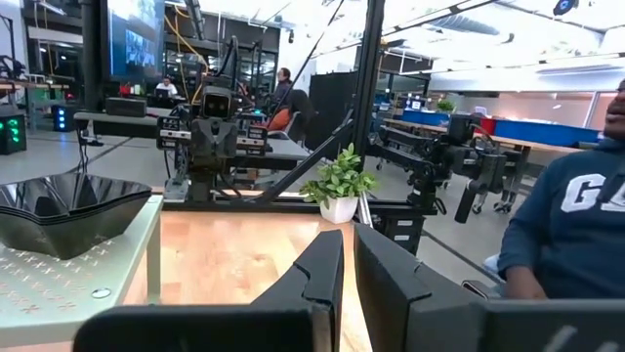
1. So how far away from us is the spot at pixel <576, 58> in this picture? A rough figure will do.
Around 4.4 meters
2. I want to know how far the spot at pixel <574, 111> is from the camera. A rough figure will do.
Around 4.2 meters
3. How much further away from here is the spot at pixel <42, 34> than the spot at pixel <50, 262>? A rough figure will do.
Around 4.2 meters
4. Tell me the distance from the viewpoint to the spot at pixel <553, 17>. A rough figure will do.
Around 4.3 meters
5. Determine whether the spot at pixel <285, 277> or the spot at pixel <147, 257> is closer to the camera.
The spot at pixel <285, 277>
